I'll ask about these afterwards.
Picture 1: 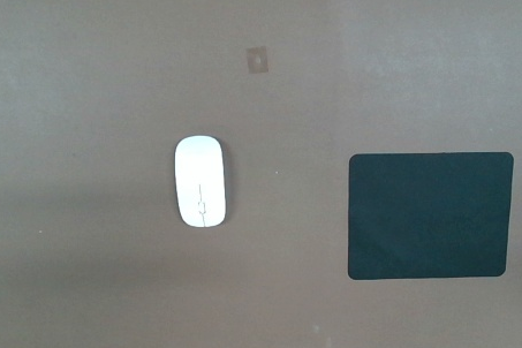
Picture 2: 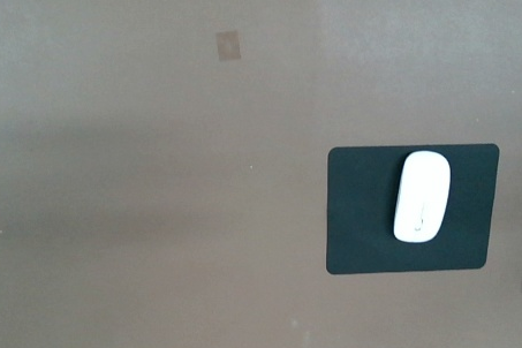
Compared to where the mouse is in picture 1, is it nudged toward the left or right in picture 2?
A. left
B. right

B.

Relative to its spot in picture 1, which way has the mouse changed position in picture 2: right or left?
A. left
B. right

B.

